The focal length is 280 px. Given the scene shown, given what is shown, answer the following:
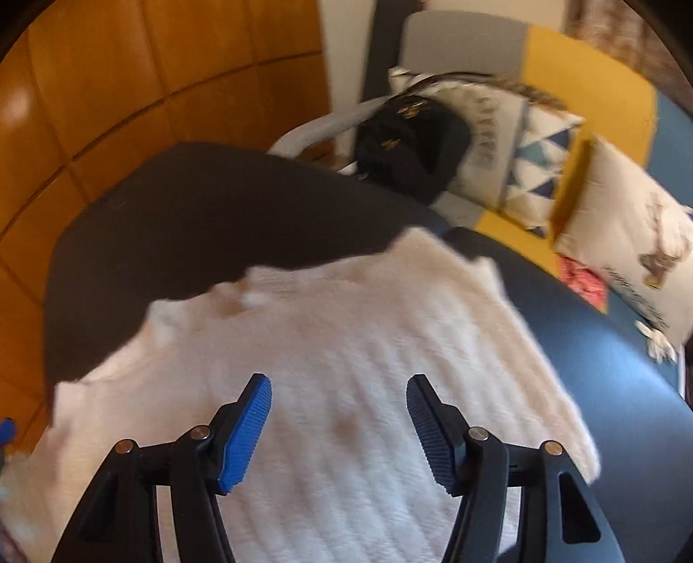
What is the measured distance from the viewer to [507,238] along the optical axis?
1.818 feet

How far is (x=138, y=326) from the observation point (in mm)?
274

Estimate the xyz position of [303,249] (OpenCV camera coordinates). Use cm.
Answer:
(-5.1, -3.9, 32.6)

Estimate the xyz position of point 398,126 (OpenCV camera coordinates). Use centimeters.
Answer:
(11.6, -34.5, 54.3)

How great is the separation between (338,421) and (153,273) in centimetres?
33.4

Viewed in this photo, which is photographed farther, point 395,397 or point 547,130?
point 547,130

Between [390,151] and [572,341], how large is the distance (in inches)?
20.16

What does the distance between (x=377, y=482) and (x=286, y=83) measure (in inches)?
49.47

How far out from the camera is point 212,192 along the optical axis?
444 millimetres

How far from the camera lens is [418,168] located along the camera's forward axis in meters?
0.523

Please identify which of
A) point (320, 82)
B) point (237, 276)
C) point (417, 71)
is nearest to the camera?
point (237, 276)

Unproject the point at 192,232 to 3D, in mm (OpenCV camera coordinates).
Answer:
(-236, -80, 377)

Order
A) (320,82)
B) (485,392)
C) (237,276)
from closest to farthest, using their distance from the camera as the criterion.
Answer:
(485,392), (237,276), (320,82)

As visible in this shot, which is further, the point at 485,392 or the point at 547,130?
the point at 547,130

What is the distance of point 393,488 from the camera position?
0.138m

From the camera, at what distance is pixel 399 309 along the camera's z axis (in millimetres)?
228

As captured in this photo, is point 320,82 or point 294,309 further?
point 320,82

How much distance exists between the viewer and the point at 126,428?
158mm

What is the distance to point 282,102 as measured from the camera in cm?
96.9

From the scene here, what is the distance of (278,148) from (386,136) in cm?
24.5

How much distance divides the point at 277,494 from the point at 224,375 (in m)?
0.099

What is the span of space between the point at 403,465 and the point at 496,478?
0.416 feet

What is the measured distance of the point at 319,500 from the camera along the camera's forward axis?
0.135 m
